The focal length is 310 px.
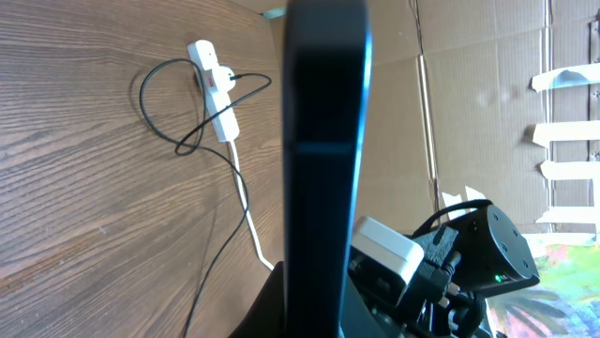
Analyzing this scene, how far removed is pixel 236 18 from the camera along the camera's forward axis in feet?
2.592

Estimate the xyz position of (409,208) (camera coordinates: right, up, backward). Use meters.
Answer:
(0.362, -0.132, -1.018)

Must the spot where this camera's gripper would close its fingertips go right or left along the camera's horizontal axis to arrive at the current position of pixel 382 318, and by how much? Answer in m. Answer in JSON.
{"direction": "right", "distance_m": 0.056}

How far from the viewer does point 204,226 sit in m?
0.583

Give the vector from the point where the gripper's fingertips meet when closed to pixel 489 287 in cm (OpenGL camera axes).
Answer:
(14.6, -5.7, -13.7)

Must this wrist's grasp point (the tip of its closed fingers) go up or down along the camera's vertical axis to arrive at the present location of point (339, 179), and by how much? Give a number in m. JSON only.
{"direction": "up", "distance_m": 0.032}

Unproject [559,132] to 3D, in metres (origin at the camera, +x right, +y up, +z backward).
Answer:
(0.714, 0.101, -0.834)

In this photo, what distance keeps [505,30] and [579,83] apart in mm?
233

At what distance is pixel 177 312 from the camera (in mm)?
495

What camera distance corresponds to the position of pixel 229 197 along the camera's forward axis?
67.0 centimetres

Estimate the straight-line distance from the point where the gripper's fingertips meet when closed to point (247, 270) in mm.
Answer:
654

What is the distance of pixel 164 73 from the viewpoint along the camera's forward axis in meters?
0.529

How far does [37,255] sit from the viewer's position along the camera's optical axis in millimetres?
325

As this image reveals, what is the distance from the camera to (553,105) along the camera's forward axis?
822 mm

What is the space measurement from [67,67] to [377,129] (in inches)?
31.82

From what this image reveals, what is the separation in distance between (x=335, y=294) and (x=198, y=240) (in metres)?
0.554

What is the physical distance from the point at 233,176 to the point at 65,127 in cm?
36.2

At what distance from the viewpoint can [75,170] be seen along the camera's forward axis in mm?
372

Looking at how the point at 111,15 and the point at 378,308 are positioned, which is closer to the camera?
the point at 378,308

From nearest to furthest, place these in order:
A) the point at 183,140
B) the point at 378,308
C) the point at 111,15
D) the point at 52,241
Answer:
the point at 378,308 < the point at 52,241 < the point at 111,15 < the point at 183,140

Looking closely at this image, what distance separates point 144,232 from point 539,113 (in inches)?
39.58

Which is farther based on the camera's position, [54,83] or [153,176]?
[153,176]

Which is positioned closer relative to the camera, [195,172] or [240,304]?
[195,172]

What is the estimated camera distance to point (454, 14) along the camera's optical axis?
837mm

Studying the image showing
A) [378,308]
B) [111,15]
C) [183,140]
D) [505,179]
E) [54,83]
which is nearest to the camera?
[378,308]

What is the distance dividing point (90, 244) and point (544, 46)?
107.9cm

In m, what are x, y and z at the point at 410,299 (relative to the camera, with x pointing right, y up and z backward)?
(0.073, -0.088, -0.204)
